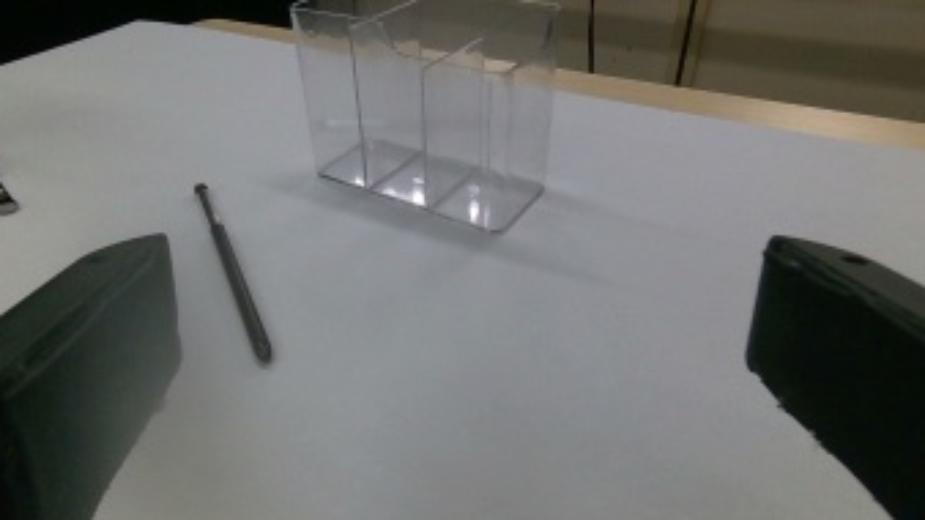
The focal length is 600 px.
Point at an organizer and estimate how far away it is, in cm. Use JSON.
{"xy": [428, 61], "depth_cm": 27.0}
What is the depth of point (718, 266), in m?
0.268
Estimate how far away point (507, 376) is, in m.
0.223
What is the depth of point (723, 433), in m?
0.196
